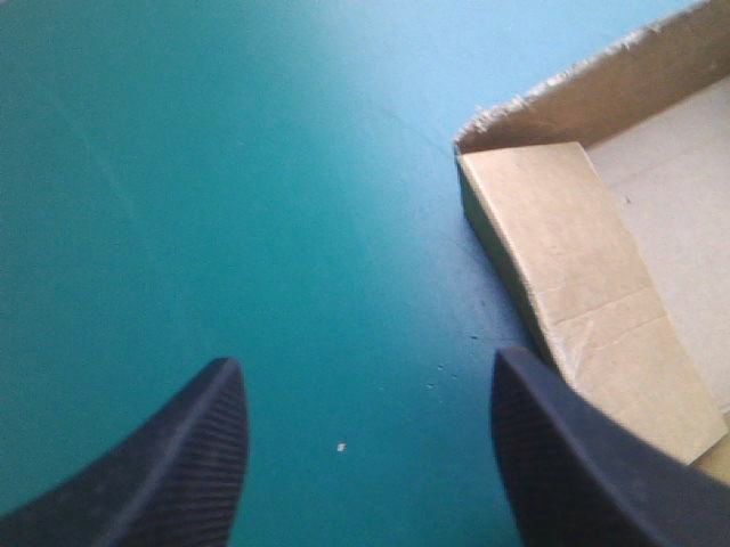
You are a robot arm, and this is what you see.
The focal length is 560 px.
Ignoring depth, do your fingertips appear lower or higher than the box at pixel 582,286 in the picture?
lower

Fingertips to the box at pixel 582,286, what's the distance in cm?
19.6 cm

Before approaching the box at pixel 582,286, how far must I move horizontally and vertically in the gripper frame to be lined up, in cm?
right by 11.0 cm and down by 4.7 cm

